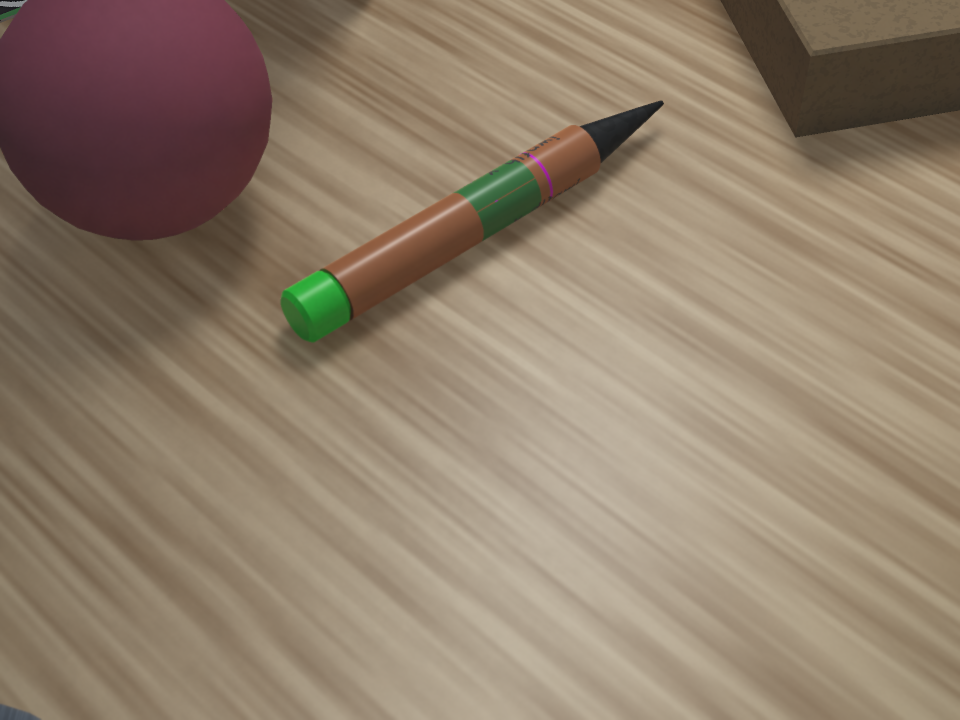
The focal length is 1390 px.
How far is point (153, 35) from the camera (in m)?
0.263
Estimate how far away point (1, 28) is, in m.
0.353
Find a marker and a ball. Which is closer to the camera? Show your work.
Marker: at (454, 224), depth ≈ 28.7 cm
Ball: at (133, 111), depth ≈ 26.1 cm
Depths: 26.1 < 28.7
Closer: ball
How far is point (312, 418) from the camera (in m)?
0.269
